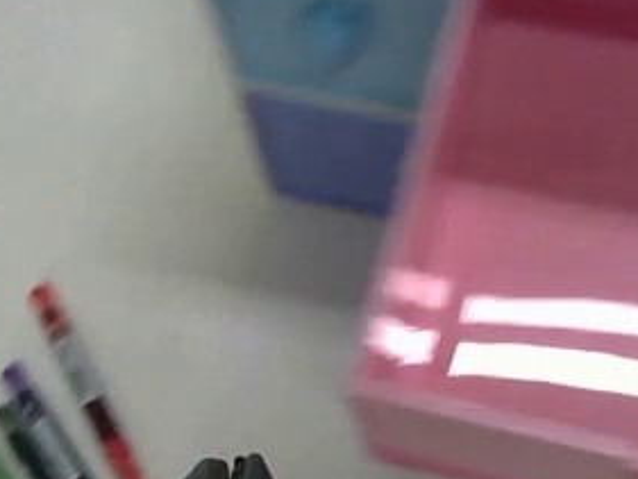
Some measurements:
the point at column 491, row 253 depth (from camera):
268 mm.
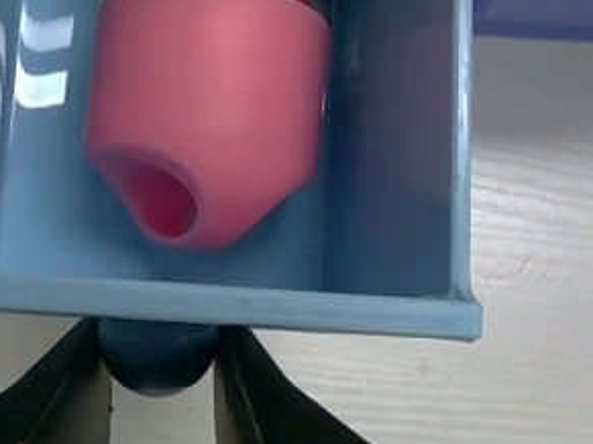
the point at column 410, row 137 depth (from camera):
118 mm.
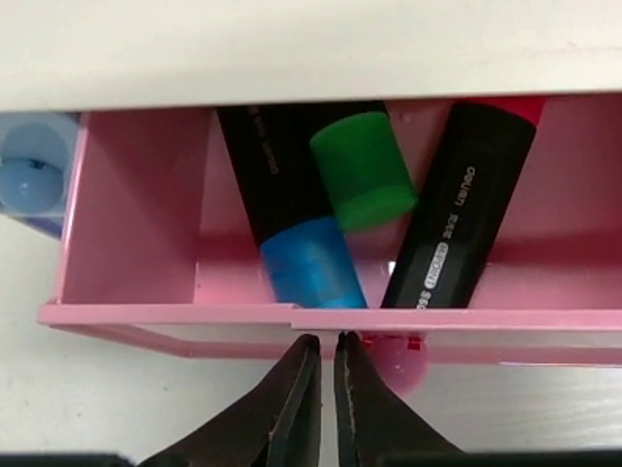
the point at column 343, row 376 depth (from camera):
112 mm.
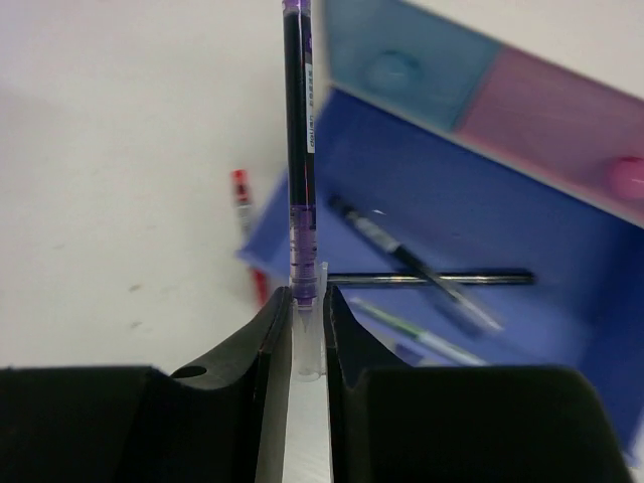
the point at column 404, row 240 depth (from camera):
280 mm.
